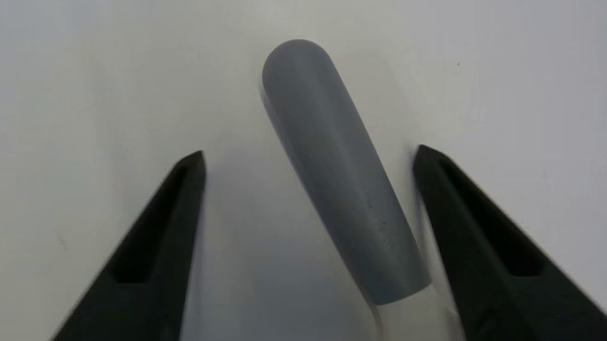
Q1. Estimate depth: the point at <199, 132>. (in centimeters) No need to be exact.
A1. 13 cm

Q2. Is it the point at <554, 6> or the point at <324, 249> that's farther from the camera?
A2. the point at <554, 6>

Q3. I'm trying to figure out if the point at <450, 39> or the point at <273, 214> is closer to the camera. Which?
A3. the point at <273, 214>

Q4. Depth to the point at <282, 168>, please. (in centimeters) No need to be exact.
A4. 12 cm

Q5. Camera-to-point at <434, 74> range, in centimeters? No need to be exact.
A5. 13 cm

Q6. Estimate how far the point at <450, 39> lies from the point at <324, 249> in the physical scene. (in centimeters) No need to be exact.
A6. 9 cm

